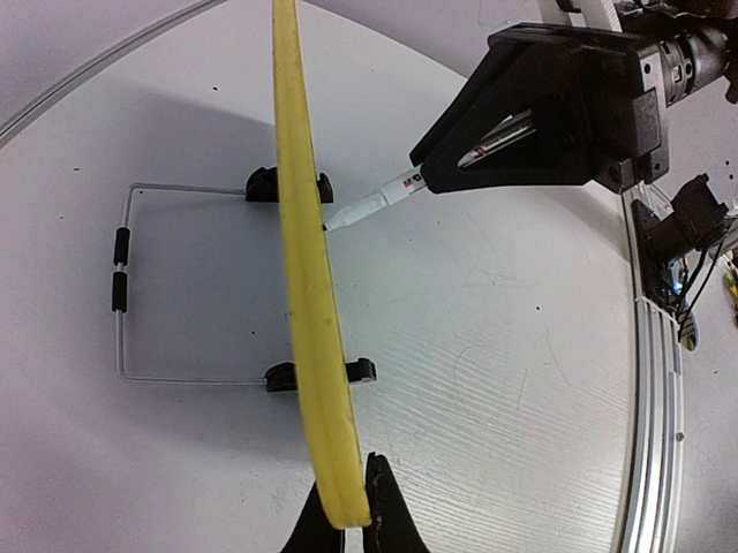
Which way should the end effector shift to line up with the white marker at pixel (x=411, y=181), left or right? Relative to the end effector, the white marker at pixel (x=411, y=181) falls on the right.
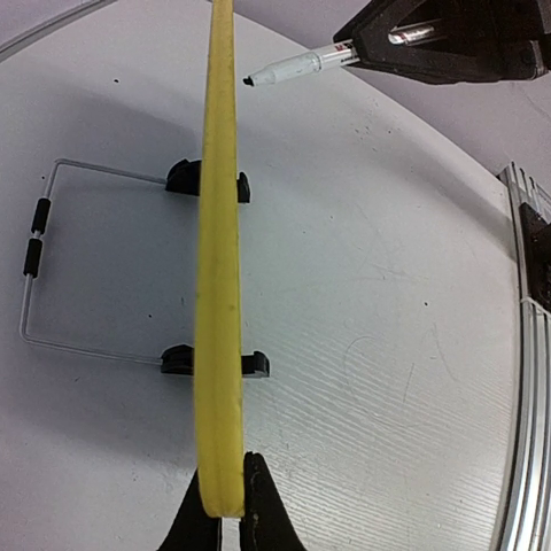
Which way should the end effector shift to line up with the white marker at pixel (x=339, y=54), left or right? Relative to the end effector, the white marker at pixel (x=339, y=54) falls on the right.
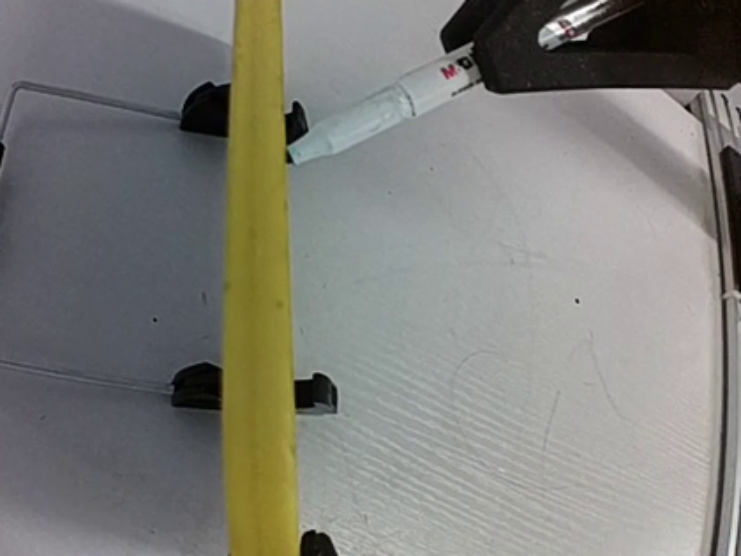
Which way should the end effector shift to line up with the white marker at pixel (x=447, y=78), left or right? Relative to the end effector, the white marker at pixel (x=447, y=78) falls on the right.
